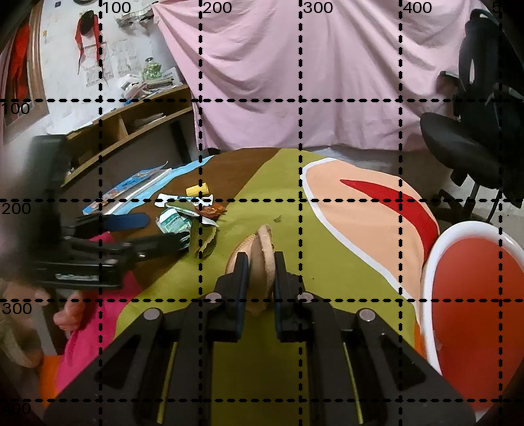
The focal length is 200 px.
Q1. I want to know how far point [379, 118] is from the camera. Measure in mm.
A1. 729 millimeters

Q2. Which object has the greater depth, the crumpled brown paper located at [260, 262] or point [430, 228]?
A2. point [430, 228]

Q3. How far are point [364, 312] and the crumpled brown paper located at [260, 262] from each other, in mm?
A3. 61 millimeters

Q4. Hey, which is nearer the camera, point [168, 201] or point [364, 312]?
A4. point [364, 312]

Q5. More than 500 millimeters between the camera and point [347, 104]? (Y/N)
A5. Y

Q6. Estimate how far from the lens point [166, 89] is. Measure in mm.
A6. 810 millimeters

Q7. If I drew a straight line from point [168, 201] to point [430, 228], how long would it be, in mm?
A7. 338 millimeters

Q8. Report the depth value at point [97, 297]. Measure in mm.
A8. 138 millimeters

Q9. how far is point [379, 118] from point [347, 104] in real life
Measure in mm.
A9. 161 millimeters

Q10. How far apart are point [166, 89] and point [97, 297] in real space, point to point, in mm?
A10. 1011 millimeters

